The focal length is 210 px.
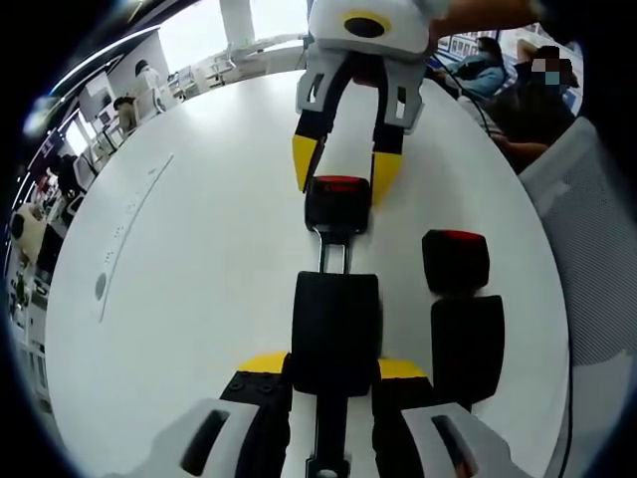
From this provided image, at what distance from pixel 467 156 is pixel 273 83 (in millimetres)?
494

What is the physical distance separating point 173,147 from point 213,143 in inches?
4.95

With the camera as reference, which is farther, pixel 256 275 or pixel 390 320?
pixel 256 275

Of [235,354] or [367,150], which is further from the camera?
[367,150]

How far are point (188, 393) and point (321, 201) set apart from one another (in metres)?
0.192

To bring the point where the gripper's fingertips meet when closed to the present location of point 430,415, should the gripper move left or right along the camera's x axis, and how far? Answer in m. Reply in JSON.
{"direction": "right", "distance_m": 0.032}

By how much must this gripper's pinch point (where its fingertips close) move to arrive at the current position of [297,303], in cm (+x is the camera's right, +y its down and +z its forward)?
(-2.2, -3.1, 0.3)

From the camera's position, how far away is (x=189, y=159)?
252 millimetres

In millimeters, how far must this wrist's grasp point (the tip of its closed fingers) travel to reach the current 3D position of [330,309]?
29

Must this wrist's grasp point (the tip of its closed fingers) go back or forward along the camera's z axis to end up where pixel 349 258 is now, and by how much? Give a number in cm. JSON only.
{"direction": "forward", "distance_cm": 4.7}

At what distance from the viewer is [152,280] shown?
0.531 ft

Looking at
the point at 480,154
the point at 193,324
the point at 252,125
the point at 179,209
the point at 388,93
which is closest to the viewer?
the point at 388,93

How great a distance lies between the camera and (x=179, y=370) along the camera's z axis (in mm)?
124

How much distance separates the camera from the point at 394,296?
0.484 feet

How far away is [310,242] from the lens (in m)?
0.171

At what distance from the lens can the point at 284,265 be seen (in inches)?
6.41

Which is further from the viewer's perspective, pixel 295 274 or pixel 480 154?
pixel 480 154

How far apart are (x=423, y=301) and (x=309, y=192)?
0.397ft

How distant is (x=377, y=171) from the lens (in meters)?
0.151

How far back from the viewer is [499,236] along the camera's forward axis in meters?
0.165

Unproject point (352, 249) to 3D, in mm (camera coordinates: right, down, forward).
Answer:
(19, -5, 166)

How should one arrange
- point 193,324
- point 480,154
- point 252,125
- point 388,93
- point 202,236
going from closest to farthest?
1. point 388,93
2. point 193,324
3. point 202,236
4. point 480,154
5. point 252,125

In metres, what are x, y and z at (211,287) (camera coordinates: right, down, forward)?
(-0.099, 0.026, 0.157)

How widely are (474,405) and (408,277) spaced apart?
0.123 meters

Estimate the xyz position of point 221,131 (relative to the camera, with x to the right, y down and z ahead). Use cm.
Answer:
(-18.4, -21.3, 28.0)

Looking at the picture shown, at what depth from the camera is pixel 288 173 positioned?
0.690 feet

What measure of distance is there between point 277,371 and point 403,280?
11.1 cm
